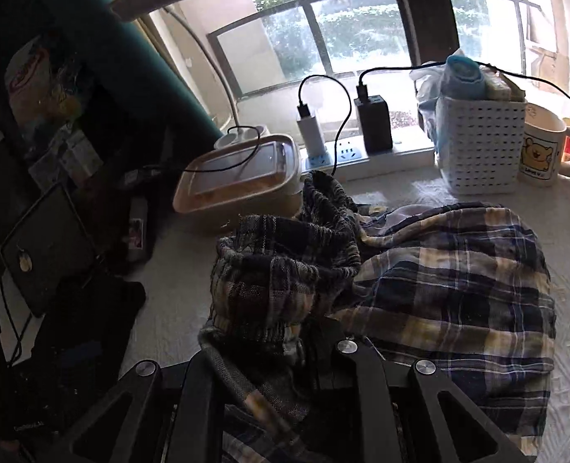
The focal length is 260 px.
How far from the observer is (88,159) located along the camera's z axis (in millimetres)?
318

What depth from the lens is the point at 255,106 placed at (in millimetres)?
1670

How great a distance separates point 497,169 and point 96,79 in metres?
0.578

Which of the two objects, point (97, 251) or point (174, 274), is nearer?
point (174, 274)

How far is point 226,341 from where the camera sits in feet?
0.259

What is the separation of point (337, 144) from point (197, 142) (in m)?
0.213

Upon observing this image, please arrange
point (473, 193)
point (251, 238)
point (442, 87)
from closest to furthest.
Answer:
point (251, 238), point (442, 87), point (473, 193)

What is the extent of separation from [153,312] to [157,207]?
17.0cm

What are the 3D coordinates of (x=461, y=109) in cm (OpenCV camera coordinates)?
(16.0, -11.2, 17.1)

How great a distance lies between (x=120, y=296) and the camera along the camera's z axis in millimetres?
258

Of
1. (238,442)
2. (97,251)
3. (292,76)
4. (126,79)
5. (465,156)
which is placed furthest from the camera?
(292,76)

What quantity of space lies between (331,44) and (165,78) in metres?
1.557

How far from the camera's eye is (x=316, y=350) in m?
0.078

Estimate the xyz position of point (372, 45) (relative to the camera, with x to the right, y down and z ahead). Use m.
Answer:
(0.581, -1.230, 1.276)

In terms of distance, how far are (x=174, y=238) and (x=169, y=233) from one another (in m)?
0.020

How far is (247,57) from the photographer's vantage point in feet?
5.141

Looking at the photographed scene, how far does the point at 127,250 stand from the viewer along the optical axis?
1.062ft

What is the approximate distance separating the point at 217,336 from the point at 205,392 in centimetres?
2.2

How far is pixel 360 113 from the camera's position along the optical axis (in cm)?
26.5

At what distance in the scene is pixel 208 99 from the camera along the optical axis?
1.726m

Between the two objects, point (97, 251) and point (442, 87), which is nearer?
point (442, 87)

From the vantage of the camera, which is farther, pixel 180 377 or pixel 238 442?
pixel 238 442

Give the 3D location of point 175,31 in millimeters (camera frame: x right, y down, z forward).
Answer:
(-798, -1466, 1298)
